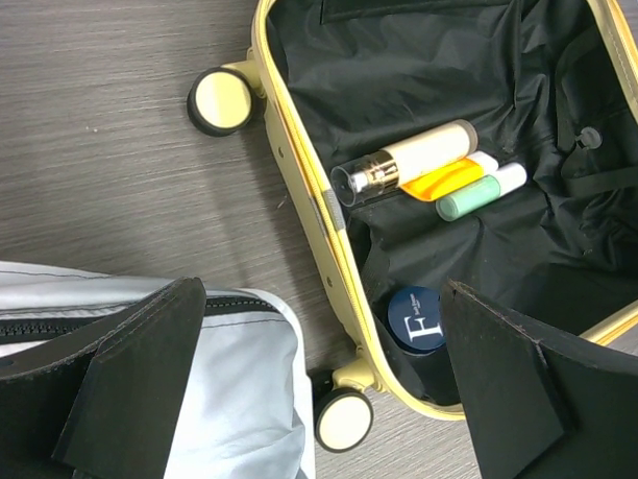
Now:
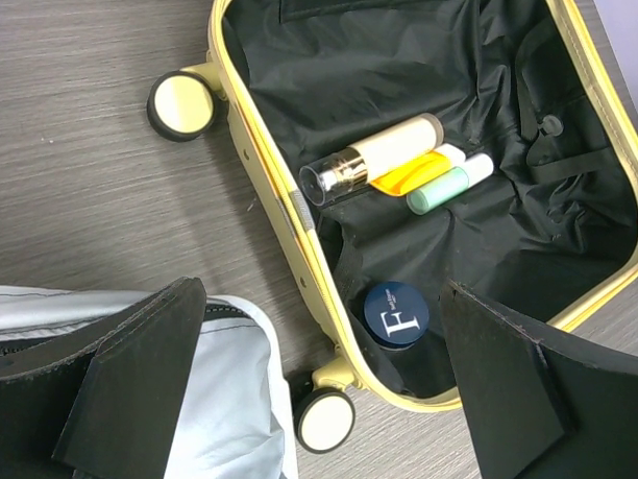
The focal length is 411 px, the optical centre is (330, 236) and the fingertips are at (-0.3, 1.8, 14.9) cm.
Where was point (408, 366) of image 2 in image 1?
[429, 372]
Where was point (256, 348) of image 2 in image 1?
[284, 342]
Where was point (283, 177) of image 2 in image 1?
[317, 176]
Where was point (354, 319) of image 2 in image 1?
[378, 322]
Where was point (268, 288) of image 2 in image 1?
[294, 285]
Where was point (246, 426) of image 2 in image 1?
[270, 418]
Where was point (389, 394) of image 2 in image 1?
[409, 398]
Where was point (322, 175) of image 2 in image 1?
[354, 177]
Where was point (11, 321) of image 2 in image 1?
[55, 300]
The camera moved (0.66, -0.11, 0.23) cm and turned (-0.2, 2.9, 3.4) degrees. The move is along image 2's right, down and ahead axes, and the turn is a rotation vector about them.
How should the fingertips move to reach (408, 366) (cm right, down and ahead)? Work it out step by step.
In image 1: (429, 372)
Lens distortion: small
With the camera's turn undone = (429, 372) rotated by (0.2, -2.9, -3.4) degrees = (415, 363)
Shift in x = 415 - 408 = 7 px, too small to triangulate
Depth ≈ 36.7 cm
Right of the camera = (x - centre x) × depth / focal length = (408 - 330) × 36.7 / 411 = 7.0 cm
Down from the camera = (y - centre y) × depth / focal length = (366 - 236) × 36.7 / 411 = 11.6 cm
Offset = (right, down, depth) - fingertips = (7.0, 11.6, 36.7) - (-0.3, 1.8, 14.9) = (7.3, 9.8, 21.8) cm
Between the fingers? no
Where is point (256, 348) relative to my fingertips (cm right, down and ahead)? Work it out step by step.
In image 1: (284, 342)
Lens distortion: small
With the camera's turn undone = (284, 342) rotated by (0.2, -2.9, -3.4) degrees = (269, 344)
Shift in x = 269 - 256 = 13 px
Pixels from centre = 269 - 330 = -61 px
Depth = (focal length × move right - pixels from centre × move ahead) / shift = (411 × 0.66 - (-61) × 0.23) / 13 = (271.26 - (-14.03)) / 13 = 285.29 / 13 = 21.9 cm
Right of the camera = (x - centre x) × depth / focal length = (256 - 330) × 21.9 / 411 = -3.9 cm
Down from the camera = (y - centre y) × depth / focal length = (348 - 236) × 21.9 / 411 = 6.0 cm
Offset = (right, down, depth) - fingertips = (-3.9, 6.0, 21.9) - (-0.3, 1.8, 14.9) = (-3.6, 4.2, 7.0) cm
Between the fingers? no
